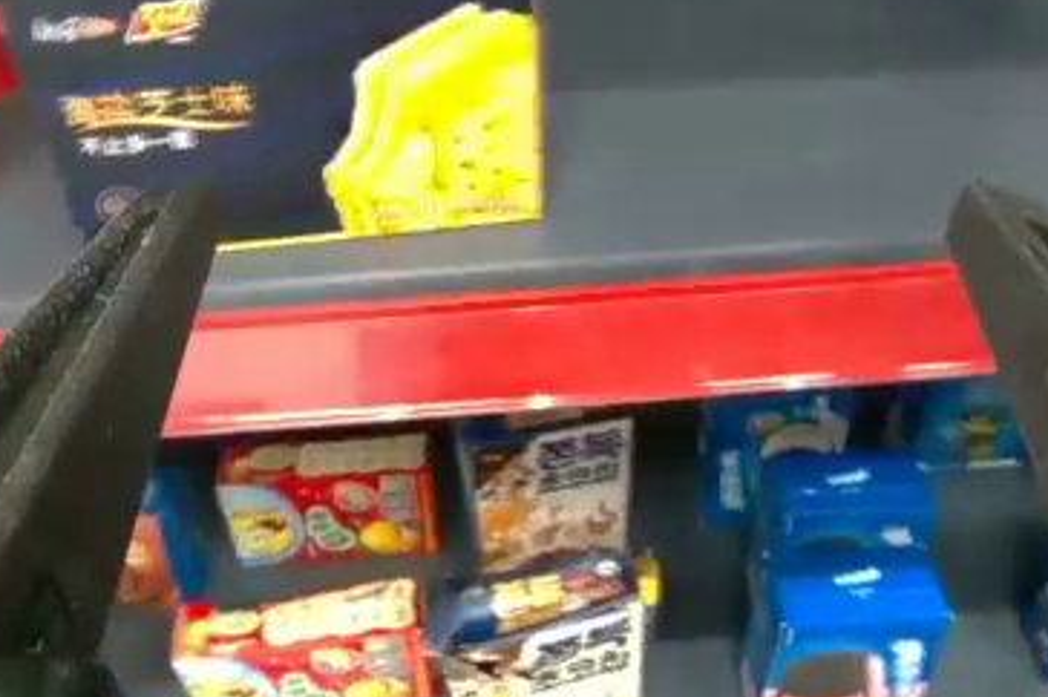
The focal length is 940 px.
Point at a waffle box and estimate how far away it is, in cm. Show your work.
Position in the image: (289, 61)
Edge pixels: (29, 100), (540, 63)
Span in the image = √((540 − 29)² + (100 − 63)²) = 512 px
True span ≈ 16.0 cm
Depth = focal length × true span / span in the image = 940 × 16.0 / 512 = 29.4 cm
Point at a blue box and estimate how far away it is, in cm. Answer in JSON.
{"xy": [850, 612], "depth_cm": 51.5}
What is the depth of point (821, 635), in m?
0.52
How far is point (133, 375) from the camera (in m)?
0.10
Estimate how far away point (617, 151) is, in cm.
37.0
